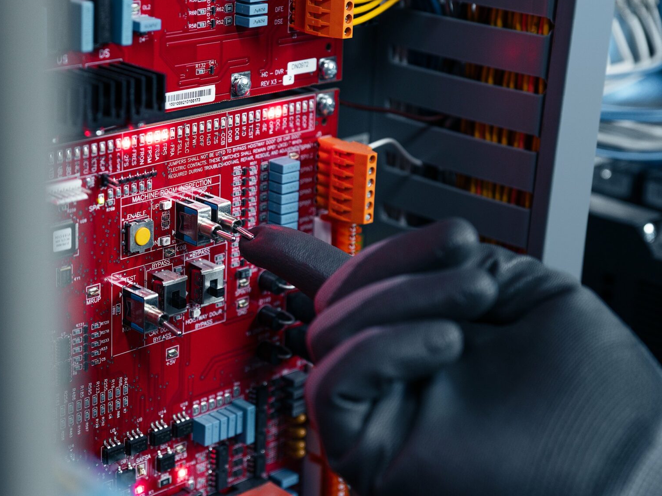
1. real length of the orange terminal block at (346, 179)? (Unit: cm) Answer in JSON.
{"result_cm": 3.2}
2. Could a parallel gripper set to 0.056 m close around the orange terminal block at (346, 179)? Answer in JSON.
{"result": true}
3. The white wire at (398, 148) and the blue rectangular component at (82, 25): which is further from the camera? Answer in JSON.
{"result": "white wire"}
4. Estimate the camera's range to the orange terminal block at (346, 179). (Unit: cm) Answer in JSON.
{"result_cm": 50.4}
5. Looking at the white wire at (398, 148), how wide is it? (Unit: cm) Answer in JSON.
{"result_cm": 0.3}
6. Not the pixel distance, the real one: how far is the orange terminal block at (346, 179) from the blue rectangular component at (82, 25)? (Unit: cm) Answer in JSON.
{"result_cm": 13.6}
